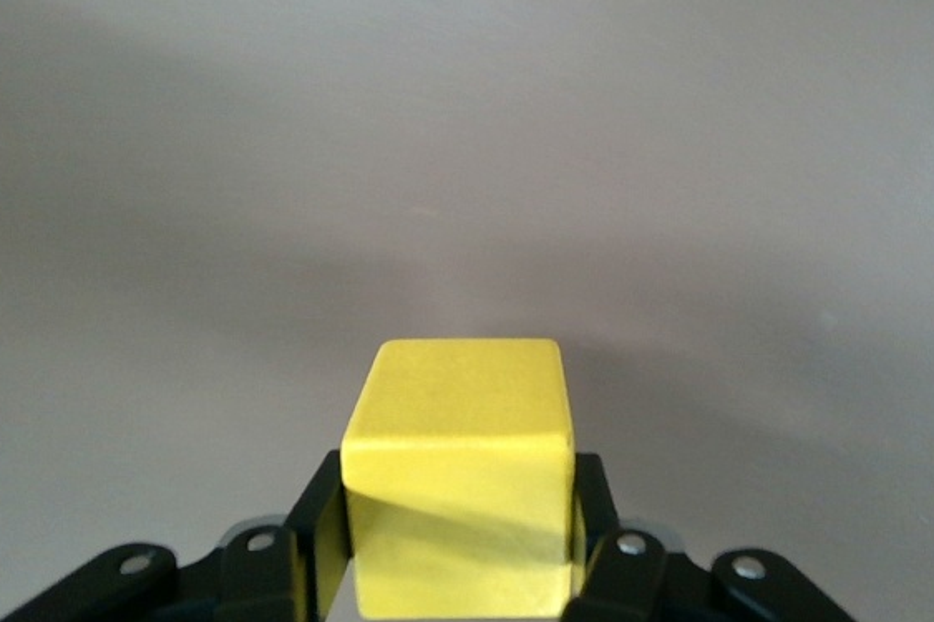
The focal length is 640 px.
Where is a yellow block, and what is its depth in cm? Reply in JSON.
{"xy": [457, 493], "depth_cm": 13.5}
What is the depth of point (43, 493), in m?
0.335
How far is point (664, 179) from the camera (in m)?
0.265
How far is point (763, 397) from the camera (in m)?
0.280
